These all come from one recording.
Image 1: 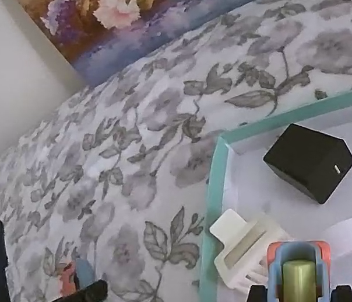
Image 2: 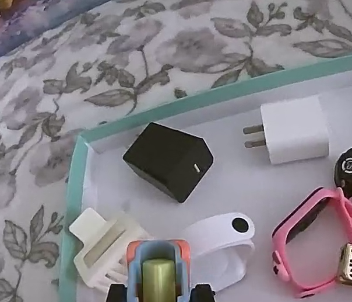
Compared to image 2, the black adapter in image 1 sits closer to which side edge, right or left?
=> right
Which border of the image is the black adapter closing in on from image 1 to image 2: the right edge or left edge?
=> left edge
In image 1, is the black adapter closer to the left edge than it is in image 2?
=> no
